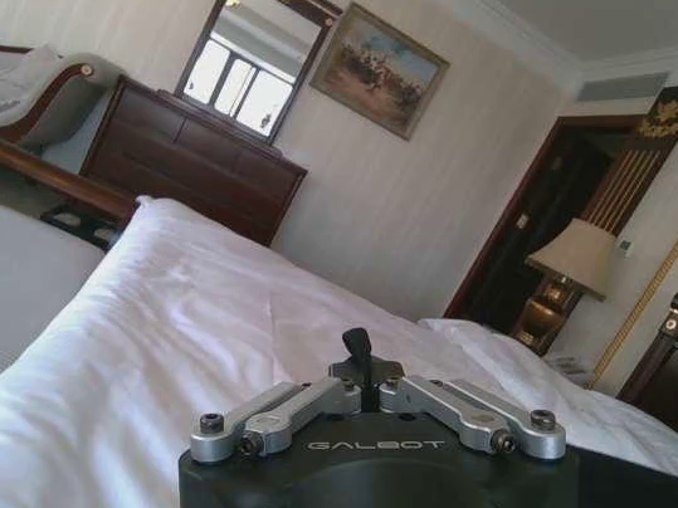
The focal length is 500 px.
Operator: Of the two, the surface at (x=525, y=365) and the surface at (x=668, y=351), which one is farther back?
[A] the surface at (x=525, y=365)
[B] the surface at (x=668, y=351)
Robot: [B]
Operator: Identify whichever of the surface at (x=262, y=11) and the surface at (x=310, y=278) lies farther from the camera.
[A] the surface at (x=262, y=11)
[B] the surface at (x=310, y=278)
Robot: [A]
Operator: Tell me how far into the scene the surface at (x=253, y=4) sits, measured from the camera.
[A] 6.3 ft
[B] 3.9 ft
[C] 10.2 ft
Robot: [C]
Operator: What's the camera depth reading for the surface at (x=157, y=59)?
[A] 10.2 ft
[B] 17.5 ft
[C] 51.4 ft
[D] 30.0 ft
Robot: [A]
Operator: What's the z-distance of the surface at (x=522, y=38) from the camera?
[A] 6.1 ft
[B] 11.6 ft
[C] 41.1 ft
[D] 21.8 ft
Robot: [B]
